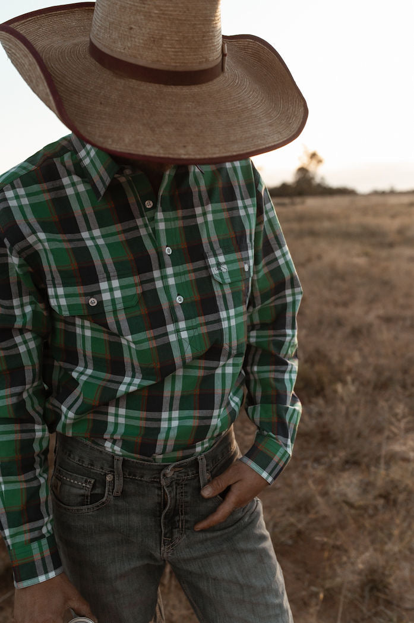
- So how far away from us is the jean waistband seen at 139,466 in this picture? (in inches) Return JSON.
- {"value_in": 58.7}
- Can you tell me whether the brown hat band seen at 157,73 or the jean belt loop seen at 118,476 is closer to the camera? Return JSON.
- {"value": "brown hat band"}
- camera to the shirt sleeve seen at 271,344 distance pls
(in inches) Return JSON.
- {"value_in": 65.3}
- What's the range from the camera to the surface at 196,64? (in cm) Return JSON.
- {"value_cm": 130.8}
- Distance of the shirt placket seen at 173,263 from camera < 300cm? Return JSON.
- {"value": true}
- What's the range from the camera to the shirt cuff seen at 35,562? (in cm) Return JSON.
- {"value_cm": 144.2}
